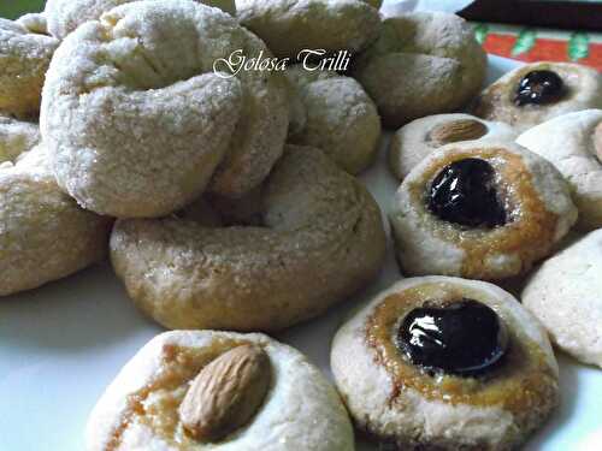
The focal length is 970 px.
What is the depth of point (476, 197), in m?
0.221
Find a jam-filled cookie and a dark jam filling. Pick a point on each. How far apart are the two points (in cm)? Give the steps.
Jam-filled cookie: pixel (479, 211), depth ≈ 22.1 cm
Dark jam filling: pixel (454, 338), depth ≈ 18.9 cm
Difference in the image plane ≈ 2.7 cm
Depth difference = 22.1 − 18.9 = 3.2 cm
Total distance = √(difference in the image plane² + depth difference²) = √(2.7² + 3.2²) = 4.2 cm
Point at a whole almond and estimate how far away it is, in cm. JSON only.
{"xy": [226, 393], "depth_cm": 18.2}
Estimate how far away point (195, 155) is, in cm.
20.7
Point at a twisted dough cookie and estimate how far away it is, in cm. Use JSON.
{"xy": [258, 259], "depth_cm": 21.0}
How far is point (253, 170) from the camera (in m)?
0.217
